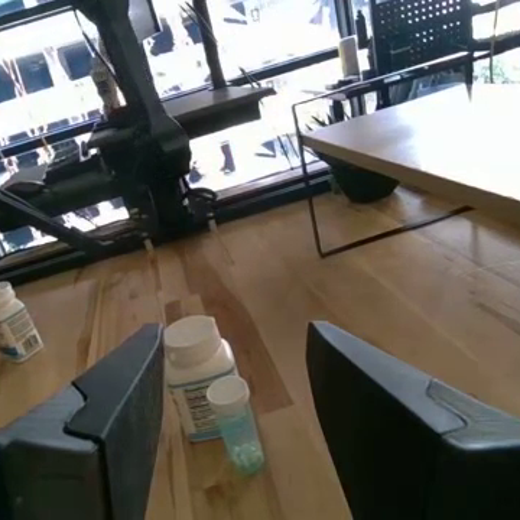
[request] If the white cap at pixel column 228, row 390 were moved halfway toward the white bottle at pixel column 5, row 312, would it then be left of the white bottle at pixel column 5, row 312 in the camera's view?
[reply] No.
[request] If the wrist rolled 180 degrees so the camera is upside down, would the white bottle at pixel column 5, row 312 show up to the left or right of the white cap at pixel column 228, row 390?
[reply] Right.
[request] Suppose a person claims the white bottle at pixel column 5, row 312 is farther from the lens than the white cap at pixel column 228, row 390. Is that person wrong or right?
[reply] Right.
[request] Does reaching the white bottle at pixel column 5, row 312 with the camera take a longer move than reaching the white cap at pixel column 228, row 390?
[reply] Yes.
[request] To fill a windowsill from end to end, which would you need a greater number of, the white cap at pixel column 228, row 390 or the white bottle at pixel column 5, row 312?
[reply] The white cap.
[request] Would the white cap at pixel column 228, row 390 fit inside a box that only just holds the white bottle at pixel column 5, row 312?
[reply] Yes.
